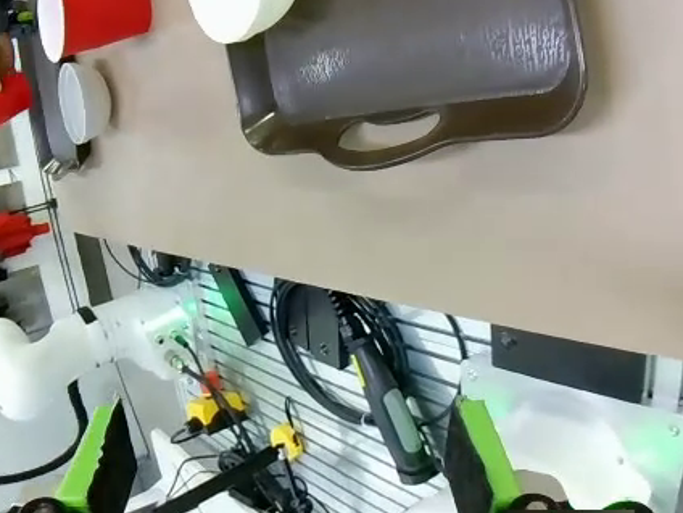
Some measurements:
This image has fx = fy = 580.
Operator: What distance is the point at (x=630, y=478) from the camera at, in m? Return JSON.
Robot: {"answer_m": 0.426}
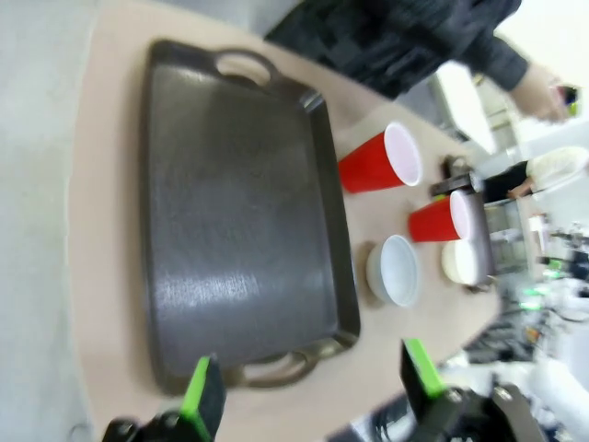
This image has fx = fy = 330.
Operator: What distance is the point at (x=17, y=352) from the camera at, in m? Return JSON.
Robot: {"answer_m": 0.657}
